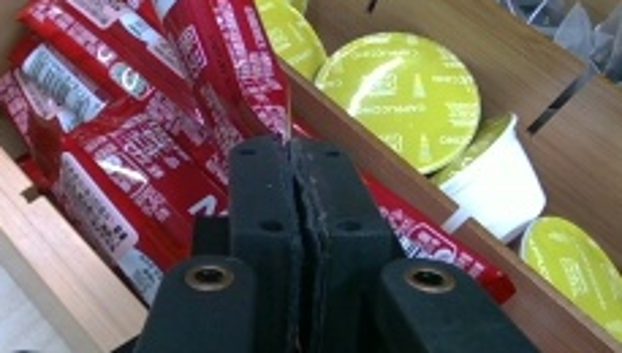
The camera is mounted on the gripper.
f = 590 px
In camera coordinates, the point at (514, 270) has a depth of 5.7 in.
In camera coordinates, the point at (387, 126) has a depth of 7.6 in.
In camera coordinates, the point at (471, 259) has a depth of 5.7 in.
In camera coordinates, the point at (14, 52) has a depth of 7.0 in.
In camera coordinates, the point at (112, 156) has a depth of 5.1 in.
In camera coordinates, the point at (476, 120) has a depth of 7.7 in.
